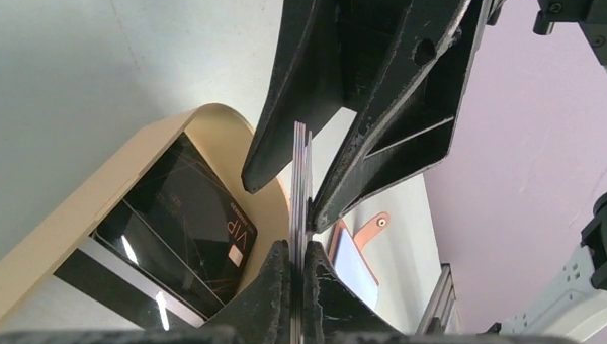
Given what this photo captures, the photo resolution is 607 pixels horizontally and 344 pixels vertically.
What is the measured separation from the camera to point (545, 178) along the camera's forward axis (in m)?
0.78

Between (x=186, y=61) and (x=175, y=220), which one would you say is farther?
(x=186, y=61)

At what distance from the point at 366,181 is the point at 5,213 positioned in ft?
0.46

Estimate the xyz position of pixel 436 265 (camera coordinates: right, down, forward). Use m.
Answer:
(0.242, 0.171, 0.783)

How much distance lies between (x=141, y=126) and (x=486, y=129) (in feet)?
2.39

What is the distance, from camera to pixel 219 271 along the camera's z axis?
0.731 ft

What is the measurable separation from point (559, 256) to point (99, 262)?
2.783ft

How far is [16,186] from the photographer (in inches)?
6.38

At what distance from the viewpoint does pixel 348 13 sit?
0.655 ft

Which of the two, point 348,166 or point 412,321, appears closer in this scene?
point 348,166

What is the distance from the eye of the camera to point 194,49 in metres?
0.27

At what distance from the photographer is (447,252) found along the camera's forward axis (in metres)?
0.88

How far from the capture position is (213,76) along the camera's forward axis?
0.940 feet

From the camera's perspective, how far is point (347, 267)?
403 mm

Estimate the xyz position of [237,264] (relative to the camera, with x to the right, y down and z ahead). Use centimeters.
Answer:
(-3.7, 5.1, 23.8)

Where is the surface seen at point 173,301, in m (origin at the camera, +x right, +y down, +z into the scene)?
(-0.058, 0.058, 0.192)

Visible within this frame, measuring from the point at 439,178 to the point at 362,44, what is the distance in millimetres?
707

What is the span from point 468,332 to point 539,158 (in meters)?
0.39

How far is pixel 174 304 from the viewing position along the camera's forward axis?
0.631 feet

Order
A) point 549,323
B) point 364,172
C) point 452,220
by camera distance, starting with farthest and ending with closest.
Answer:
point 452,220
point 549,323
point 364,172

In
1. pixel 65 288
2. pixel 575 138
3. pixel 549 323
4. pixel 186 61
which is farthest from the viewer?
pixel 575 138

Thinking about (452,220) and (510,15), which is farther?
(452,220)

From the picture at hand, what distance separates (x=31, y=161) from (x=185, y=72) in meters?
0.11
